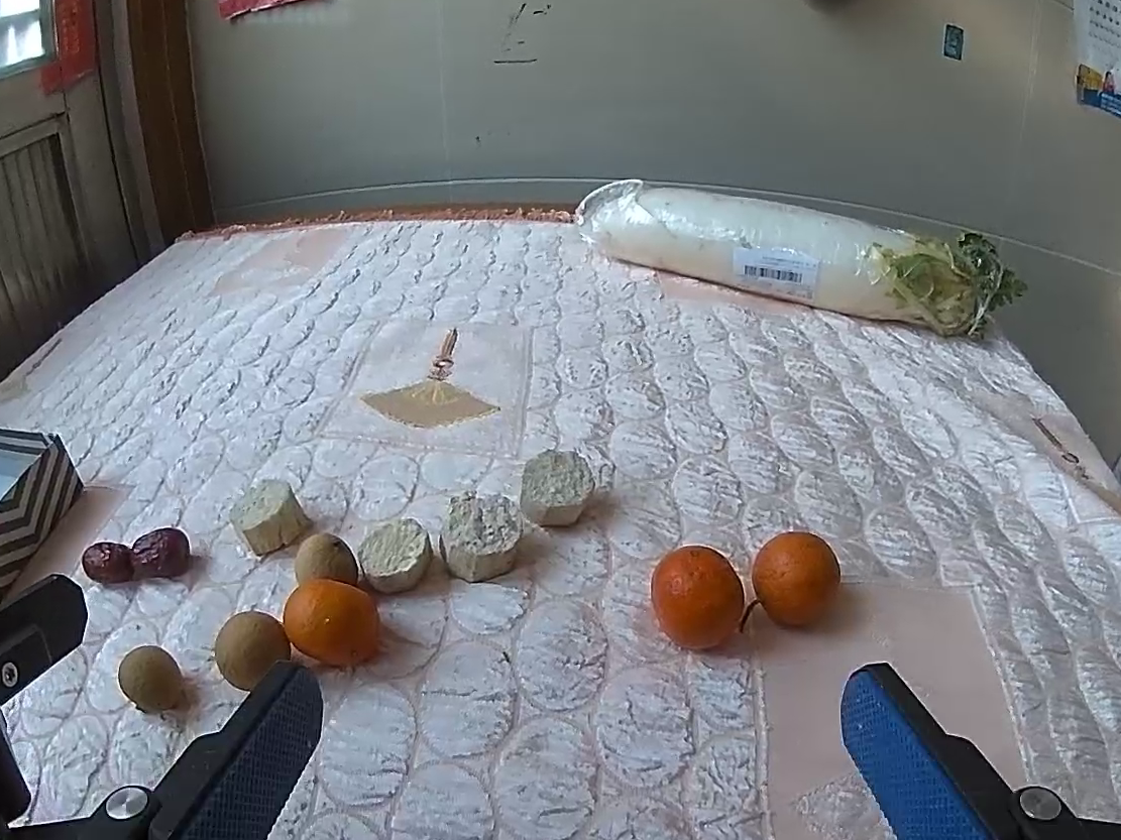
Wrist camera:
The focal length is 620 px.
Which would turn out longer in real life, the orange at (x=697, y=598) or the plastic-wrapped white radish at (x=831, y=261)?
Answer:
The plastic-wrapped white radish.
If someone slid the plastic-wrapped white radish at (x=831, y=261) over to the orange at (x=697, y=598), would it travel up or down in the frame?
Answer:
Down.
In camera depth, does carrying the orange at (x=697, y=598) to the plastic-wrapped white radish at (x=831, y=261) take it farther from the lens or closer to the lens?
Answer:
Farther.
